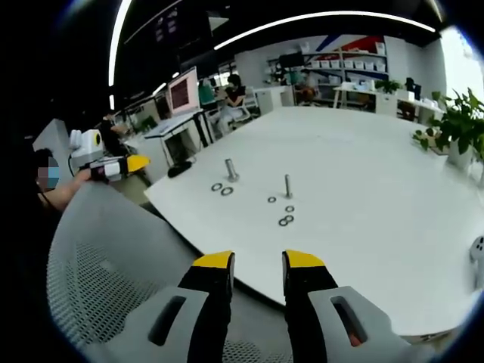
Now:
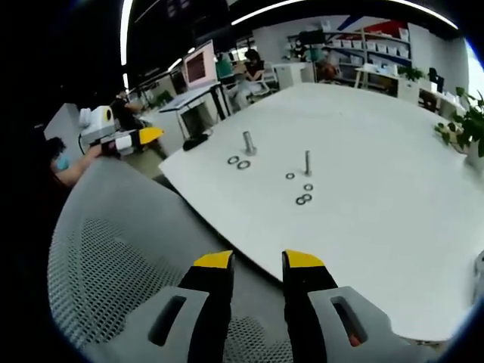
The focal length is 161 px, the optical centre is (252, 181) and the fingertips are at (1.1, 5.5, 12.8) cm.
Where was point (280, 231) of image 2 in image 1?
[265, 252]
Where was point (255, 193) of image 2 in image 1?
[239, 217]
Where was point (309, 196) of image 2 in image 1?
[291, 217]
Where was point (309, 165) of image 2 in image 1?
[289, 188]
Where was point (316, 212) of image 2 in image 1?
[299, 231]
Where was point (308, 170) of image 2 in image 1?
[289, 193]
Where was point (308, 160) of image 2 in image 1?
[288, 183]
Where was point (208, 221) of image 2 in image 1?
[196, 247]
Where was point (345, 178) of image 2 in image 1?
[325, 197]
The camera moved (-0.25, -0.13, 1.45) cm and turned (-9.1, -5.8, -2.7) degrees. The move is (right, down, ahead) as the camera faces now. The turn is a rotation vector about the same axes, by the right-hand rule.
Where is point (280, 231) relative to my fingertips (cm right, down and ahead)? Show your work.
In image 1: (265, 252)
Lens distortion: small
With the camera's turn undone = (265, 252) rotated by (9.1, 5.8, 2.7) degrees = (278, 225)
Disparity in y = 225 - 231 = -6 px, too small to triangulate
Depth ~ 26.4 cm
Right of the camera ~ 4.9 cm
Down from the camera ~ 8.6 cm
Offset = (right, down, depth) - fingertips = (4.9, 8.6, 26.4) - (1.1, 5.5, 12.8) = (3.8, 3.1, 13.6) cm
Would closing now pinch that exact spot? no
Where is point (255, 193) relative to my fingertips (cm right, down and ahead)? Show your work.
In image 1: (239, 217)
Lens distortion: small
With the camera's turn undone = (239, 217) rotated by (9.1, 5.8, 2.7) degrees = (254, 191)
Disparity in y = 191 - 193 = -2 px, too small to triangulate
Depth ~ 34.3 cm
Right of the camera ~ 0.8 cm
Down from the camera ~ 2.6 cm
Offset = (right, down, depth) - fingertips = (0.8, 2.6, 34.3) - (1.1, 5.5, 12.8) = (-0.3, -2.9, 21.5) cm
Would closing now pinch that exact spot? no
